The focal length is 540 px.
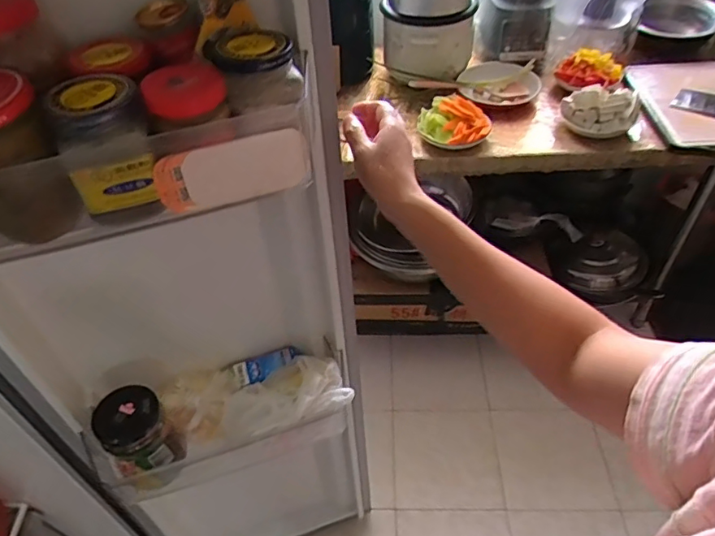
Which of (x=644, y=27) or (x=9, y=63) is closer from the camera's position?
(x=9, y=63)

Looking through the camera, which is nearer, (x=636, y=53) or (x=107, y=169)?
(x=107, y=169)

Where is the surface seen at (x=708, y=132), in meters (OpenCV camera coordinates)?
(0.732, -0.282, 1.118)

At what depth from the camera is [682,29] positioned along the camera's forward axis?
1250mm

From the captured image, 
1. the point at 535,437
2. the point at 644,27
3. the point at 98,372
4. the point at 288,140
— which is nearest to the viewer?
the point at 288,140

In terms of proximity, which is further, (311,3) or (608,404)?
(311,3)

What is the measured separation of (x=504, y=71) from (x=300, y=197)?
0.924 m

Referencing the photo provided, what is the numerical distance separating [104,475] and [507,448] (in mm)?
1090

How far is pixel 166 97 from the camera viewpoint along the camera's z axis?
0.416m

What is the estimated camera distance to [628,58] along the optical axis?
1.316 m

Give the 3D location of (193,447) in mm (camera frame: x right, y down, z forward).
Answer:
(-228, 251, 749)

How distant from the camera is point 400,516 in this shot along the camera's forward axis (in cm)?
139.5

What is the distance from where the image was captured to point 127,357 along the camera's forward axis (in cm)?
78.8

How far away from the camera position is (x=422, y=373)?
1614 mm

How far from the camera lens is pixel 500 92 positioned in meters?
1.306

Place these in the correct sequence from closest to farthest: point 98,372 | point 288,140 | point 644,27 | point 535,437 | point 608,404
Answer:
point 608,404 < point 288,140 < point 98,372 < point 644,27 < point 535,437

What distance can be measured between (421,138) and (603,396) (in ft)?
2.949

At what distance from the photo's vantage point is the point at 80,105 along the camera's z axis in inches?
15.61

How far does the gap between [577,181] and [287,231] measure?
3.692 ft

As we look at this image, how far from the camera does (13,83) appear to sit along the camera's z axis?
384 mm

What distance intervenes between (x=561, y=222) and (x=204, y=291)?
1009mm

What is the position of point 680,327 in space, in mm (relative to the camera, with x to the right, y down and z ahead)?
(924, 171, 1535)

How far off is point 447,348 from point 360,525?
1.792 ft
